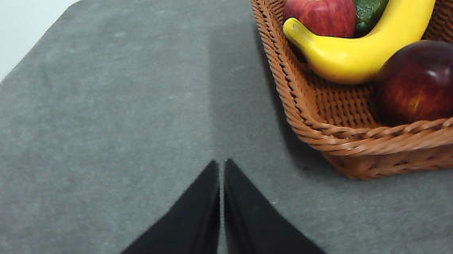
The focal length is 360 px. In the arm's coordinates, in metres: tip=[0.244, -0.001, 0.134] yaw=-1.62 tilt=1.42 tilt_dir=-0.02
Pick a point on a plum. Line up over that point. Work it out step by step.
Plum: pixel (422, 81)
Where the gripper would land: below the picture
Offset right in the picture ≈ 0.124 m
Offset up in the picture ≈ 0.119 m
Picture right, in the arm's axes = (cos(yaw), sin(yaw)) = (cos(-1.62), sin(-1.62)) = (-0.049, -0.999)
Picture up, in the arm's axes = (-sin(yaw), cos(yaw)) = (0.999, -0.049)
Move = offset right × picture right + offset up × picture up = 0.124 × (-0.049, -0.999) + 0.119 × (0.999, -0.049) = (0.113, -0.130) m
Target = tip + move = (0.244, -0.001) + (0.113, -0.130) = (0.357, -0.131) m
Length of the move = √(0.113² + (-0.130)²) = 0.172 m
Lined up already (within 0.02 m)? 0.172 ≥ 0.02, so no
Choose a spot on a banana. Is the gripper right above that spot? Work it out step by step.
Banana: pixel (375, 35)
Where the gripper would land: below the picture
Offset right in the picture ≈ 0.124 m
Offset up in the picture ≈ 0.202 m
Picture right, in the arm's axes = (cos(yaw), sin(yaw)) = (cos(-1.62), sin(-1.62)) = (-0.049, -0.999)
Picture up, in the arm's axes = (-sin(yaw), cos(yaw)) = (0.999, -0.049)
Move = offset right × picture right + offset up × picture up = 0.124 × (-0.049, -0.999) + 0.202 × (0.999, -0.049) = (0.196, -0.134) m
Target = tip + move = (0.244, -0.001) + (0.196, -0.134) = (0.440, -0.135) m
Length of the move = √(0.196² + (-0.134)²) = 0.237 m
Lined up (within 0.02 m)? 0.237 ≥ 0.02, so no
